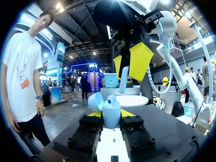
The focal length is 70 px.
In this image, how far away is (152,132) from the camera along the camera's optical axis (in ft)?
0.764

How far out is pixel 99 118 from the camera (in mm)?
80

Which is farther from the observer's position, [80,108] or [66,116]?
[80,108]

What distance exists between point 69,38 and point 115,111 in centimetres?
421.1

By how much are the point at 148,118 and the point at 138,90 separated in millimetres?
1127

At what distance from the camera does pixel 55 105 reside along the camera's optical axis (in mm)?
2100

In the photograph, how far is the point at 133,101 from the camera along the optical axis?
0.910 meters

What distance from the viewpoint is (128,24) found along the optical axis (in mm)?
83

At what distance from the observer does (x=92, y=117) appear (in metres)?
0.080

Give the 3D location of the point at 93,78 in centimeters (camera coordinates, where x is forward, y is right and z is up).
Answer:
(536.6, -141.0, 32.3)

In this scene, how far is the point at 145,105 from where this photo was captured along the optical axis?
0.639 m

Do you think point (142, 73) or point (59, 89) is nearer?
point (142, 73)

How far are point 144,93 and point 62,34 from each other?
155.85 inches

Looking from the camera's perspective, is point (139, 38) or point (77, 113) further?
point (77, 113)

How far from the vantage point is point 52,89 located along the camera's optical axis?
2090mm

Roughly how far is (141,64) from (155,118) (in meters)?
0.462

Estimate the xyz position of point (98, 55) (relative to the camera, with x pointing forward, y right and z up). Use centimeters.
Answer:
(588.8, -110.6, 242.5)

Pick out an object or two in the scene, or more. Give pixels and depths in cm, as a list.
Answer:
- light blue earbud case (111, 114): 8.5 cm
- pale earbud (124, 79): 7.9 cm
